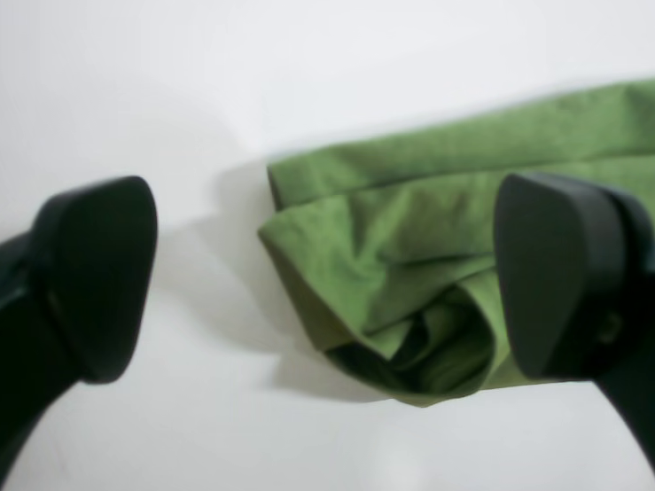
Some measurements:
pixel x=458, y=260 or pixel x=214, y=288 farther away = pixel x=214, y=288
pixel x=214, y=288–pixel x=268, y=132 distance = 6.8 centimetres
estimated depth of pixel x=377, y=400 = 20.5 centimetres
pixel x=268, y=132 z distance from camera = 20.1 centimetres
